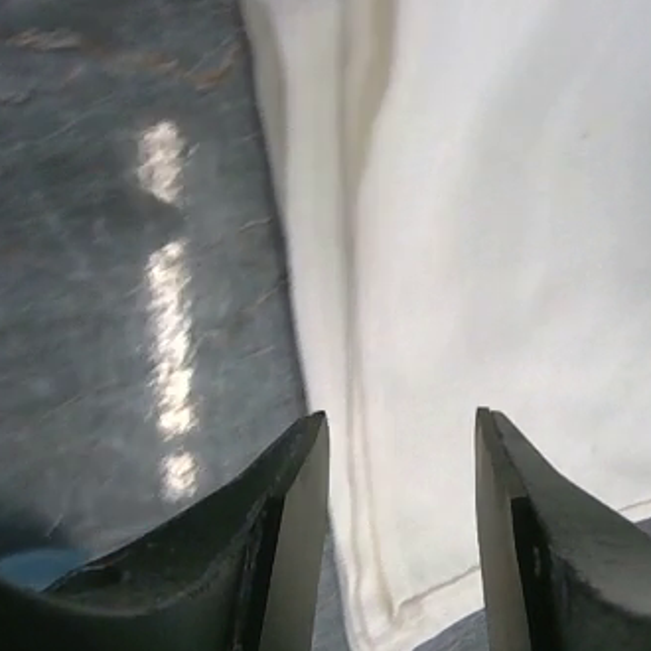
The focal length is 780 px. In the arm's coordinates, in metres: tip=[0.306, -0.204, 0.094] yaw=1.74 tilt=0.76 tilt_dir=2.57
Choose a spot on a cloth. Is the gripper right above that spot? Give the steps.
Cloth: pixel (551, 135)
Where the gripper would land: (234, 313)
Offset right in the image ≈ 0.114 m
Offset up in the image ≈ 0.042 m
Image right, in the arm's axes = (cos(yaw), sin(yaw)) = (cos(1.74), sin(1.74)) = (-0.168, 0.986)
Image up, in the arm's axes = (-sin(yaw), cos(yaw)) = (-0.986, -0.168)
Move = offset right × image right + offset up × image up = 0.114 × (-0.168, 0.986) + 0.042 × (-0.986, -0.168) = (-0.061, 0.105) m
New position = tip + move = (0.306, -0.204) + (-0.061, 0.105) = (0.245, -0.099) m
Length of the move = √((-0.061)² + 0.105²) = 0.121 m
Lined up (within 0.02 m)? 0.121 ≥ 0.02, so no
